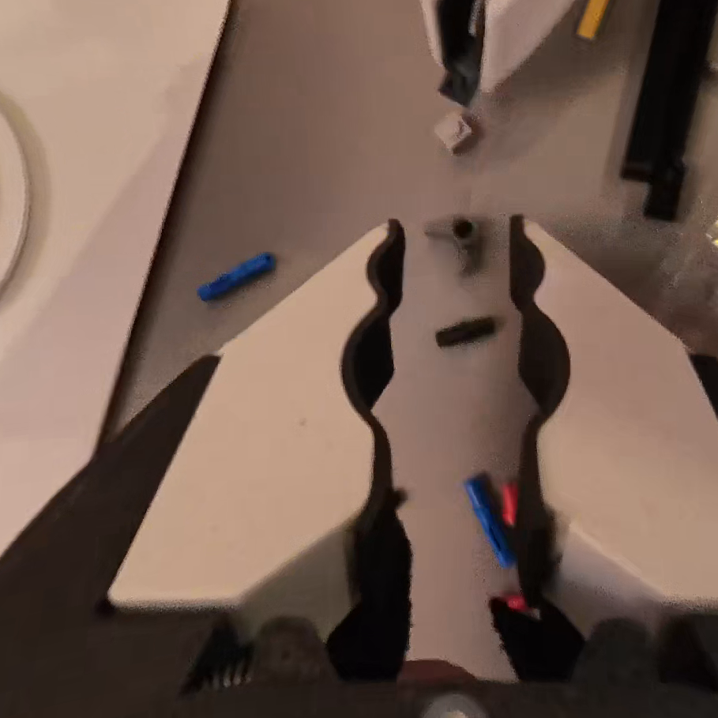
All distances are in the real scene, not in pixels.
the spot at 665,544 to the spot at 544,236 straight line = 68 mm
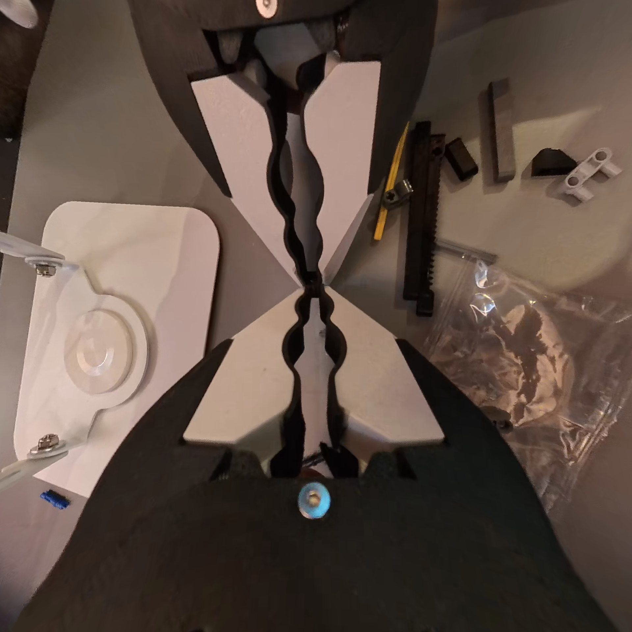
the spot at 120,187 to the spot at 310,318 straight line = 188 mm
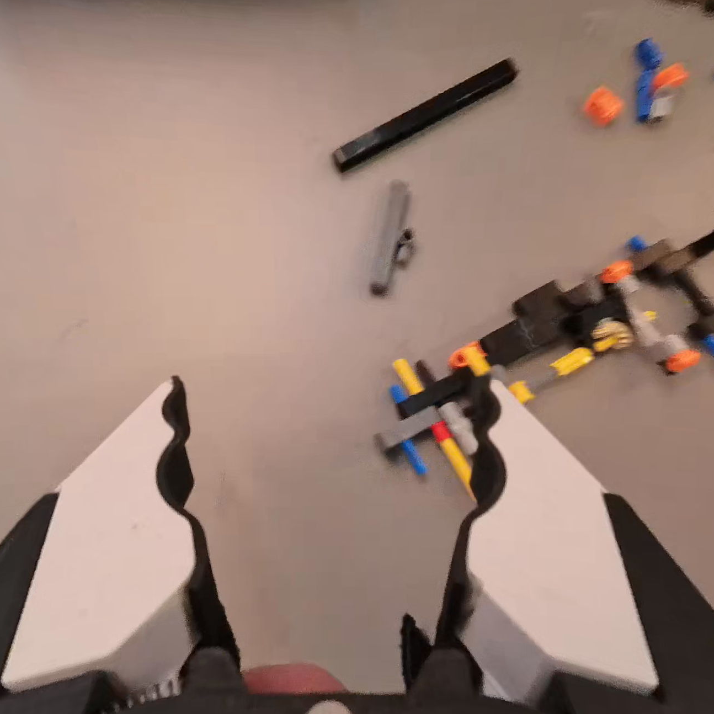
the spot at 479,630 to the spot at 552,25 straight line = 301 mm
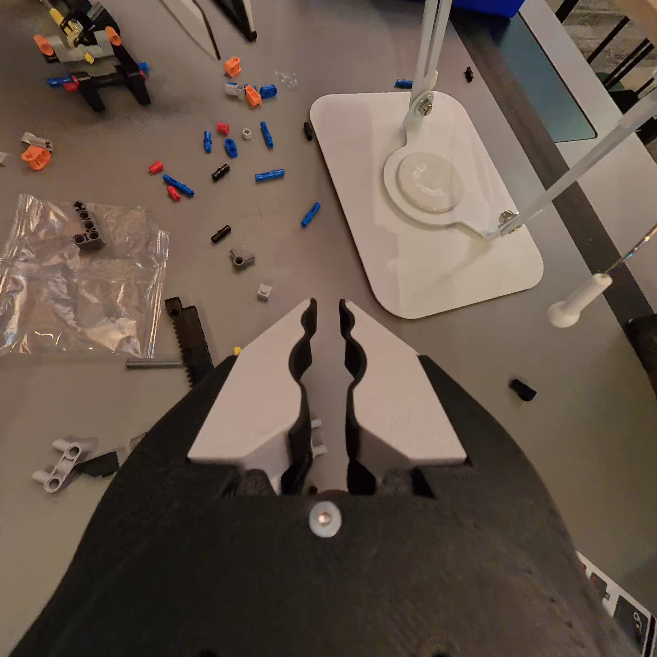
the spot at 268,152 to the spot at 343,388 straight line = 205 mm
